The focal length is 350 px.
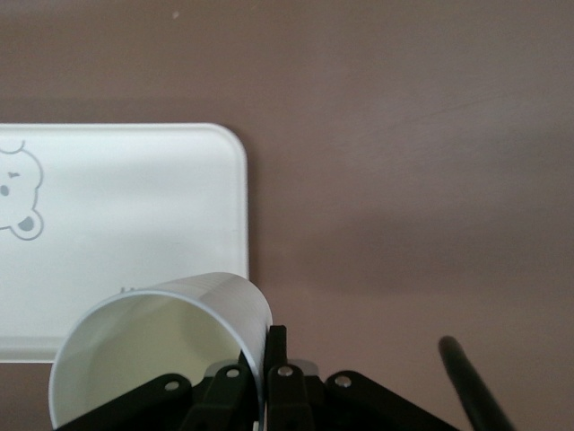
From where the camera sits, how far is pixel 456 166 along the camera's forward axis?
30.1cm

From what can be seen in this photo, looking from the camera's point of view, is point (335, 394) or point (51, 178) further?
point (51, 178)

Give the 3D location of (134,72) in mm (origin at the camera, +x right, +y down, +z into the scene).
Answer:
(-133, -124, 295)

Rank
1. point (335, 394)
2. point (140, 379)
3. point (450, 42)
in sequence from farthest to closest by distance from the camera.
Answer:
1. point (450, 42)
2. point (140, 379)
3. point (335, 394)

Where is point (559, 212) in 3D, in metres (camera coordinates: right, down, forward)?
(0.240, -0.004, 0.306)

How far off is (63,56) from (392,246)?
33.1 centimetres

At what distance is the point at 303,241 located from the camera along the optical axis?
316 millimetres

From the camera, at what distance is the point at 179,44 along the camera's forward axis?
11.41 inches

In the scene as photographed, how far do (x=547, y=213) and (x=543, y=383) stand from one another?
167 mm

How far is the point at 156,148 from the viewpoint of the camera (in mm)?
303

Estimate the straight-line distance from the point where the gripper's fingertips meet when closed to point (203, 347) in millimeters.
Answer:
64

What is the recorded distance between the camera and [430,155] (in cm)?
30.1

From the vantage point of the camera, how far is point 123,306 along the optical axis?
0.551 feet

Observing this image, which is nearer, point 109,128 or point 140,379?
point 140,379

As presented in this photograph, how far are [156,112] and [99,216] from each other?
0.109m

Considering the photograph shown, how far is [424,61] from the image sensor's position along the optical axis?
0.288 m

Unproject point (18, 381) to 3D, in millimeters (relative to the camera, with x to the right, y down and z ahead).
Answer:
(-272, 165, 346)

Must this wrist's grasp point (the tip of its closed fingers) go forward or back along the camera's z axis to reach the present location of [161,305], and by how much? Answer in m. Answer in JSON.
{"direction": "forward", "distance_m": 0.041}

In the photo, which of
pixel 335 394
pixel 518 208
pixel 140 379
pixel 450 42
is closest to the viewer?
pixel 335 394

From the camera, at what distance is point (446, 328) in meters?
0.326

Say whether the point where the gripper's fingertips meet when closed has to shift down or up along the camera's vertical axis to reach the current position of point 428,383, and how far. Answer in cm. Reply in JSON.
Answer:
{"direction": "down", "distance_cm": 10.3}

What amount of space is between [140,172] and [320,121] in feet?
0.542

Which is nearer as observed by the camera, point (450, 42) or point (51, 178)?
point (450, 42)

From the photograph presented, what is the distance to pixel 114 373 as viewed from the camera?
0.551 feet

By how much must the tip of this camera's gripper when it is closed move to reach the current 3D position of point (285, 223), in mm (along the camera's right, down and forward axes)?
(8, -54, 150)

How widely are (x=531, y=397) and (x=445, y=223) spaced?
197 millimetres

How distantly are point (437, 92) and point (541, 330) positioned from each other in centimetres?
24.3
